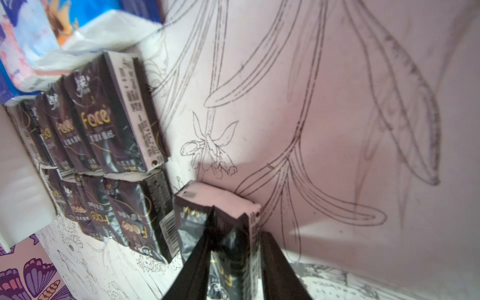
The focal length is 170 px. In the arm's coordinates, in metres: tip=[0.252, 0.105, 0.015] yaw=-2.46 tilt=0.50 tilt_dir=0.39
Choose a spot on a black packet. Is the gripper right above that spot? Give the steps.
Black packet: at (192, 217)
Where the gripper would land: (237, 243)
Error right in the picture: about -0.021 m
Error up in the picture: about 0.015 m
Picture right, in the arm's axes = (cos(yaw), sin(yaw)) = (cos(-2.46), sin(-2.46)) = (-0.777, -0.630)
Picture up, in the arm's axes = (-sin(yaw), cos(yaw)) = (0.630, -0.777)
Move = error right * picture right + error up * picture up = -0.021 * (-0.777, -0.630) + 0.015 * (0.630, -0.777) = (0.026, 0.002) m
Goal = tip + move = (0.252, 0.105) + (0.026, 0.002) = (0.278, 0.107) m
Distance to move = sqrt(0.026^2 + 0.002^2) = 0.026 m
Lined up (within 0.02 m)? 0.026 >= 0.02, so no
